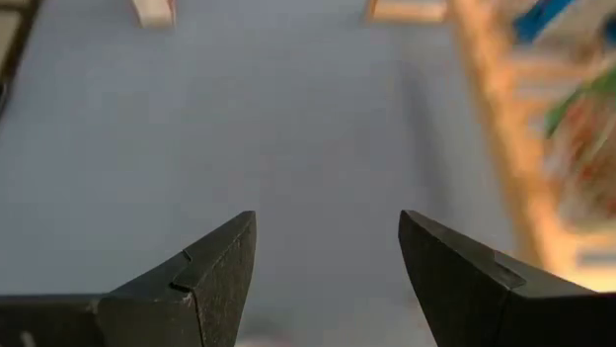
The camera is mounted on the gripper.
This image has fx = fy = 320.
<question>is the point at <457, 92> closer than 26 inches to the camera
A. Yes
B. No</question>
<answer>A.</answer>
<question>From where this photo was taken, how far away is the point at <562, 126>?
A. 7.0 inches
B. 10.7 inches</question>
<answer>A.</answer>
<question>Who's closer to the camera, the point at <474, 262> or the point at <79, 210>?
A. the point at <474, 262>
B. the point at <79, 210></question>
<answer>A.</answer>
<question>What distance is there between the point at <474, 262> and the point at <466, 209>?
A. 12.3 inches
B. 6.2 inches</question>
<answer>A.</answer>
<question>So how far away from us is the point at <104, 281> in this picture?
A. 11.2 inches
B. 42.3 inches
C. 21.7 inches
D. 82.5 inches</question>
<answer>A.</answer>
